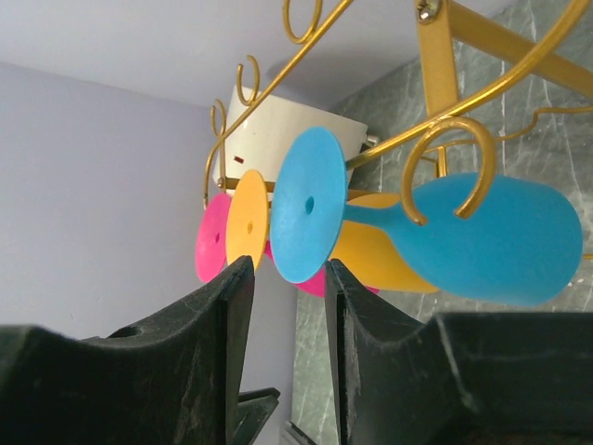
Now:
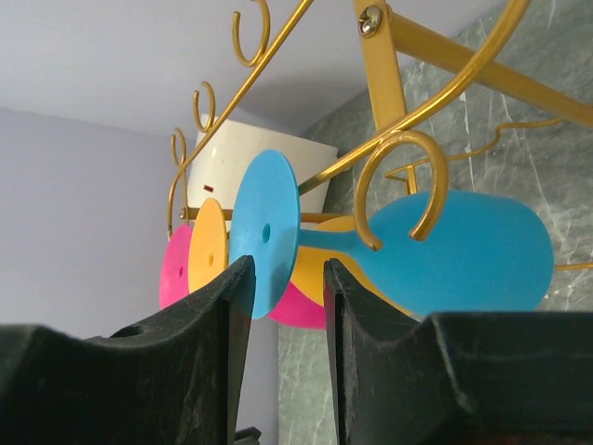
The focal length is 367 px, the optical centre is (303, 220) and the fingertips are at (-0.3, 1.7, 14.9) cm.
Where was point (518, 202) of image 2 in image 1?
[553, 189]
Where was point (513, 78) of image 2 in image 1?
[559, 64]
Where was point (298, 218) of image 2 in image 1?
[345, 193]
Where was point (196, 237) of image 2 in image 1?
[235, 206]
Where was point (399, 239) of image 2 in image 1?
[443, 217]
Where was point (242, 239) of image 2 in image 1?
[284, 210]
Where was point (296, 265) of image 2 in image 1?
[339, 237]
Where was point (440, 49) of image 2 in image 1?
[494, 38]
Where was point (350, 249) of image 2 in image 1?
[387, 226]
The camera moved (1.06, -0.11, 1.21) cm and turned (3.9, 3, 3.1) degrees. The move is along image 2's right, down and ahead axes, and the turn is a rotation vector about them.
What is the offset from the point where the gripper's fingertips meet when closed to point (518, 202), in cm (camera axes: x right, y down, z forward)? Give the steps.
In image 1: (553, 189)
Lens distortion: small
Without the rotation = (553, 189) rotated by (-3.9, -3, -3.1) degrees = (524, 202)
Parallax in x = 524 - 518 = 6 px, too small to triangulate
Estimated depth ≈ 22.5 cm
Right of the camera ≈ 13.4 cm
Down from the camera ≈ -1.1 cm
From the fingertips = (right, down, depth) - fingertips = (13.4, -1.1, 22.5) - (-0.3, 1.7, 14.9) = (13.7, -2.8, 7.6) cm
Between the fingers? no
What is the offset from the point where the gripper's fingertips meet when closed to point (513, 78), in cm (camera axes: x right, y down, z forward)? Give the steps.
In image 1: (559, 64)
Lens distortion: small
Without the rotation = (559, 64) rotated by (-3.9, -3, -3.1) degrees = (518, 85)
Parallax in y = 85 - 78 = 7 px, too small to triangulate
Estimated depth ≈ 15.5 cm
Right of the camera ≈ 9.0 cm
Down from the camera ≈ -6.1 cm
From the fingertips = (right, down, depth) - fingertips = (9.0, -6.1, 15.5) - (-0.3, 1.7, 14.9) = (9.3, -7.8, 0.6) cm
Between the fingers? no
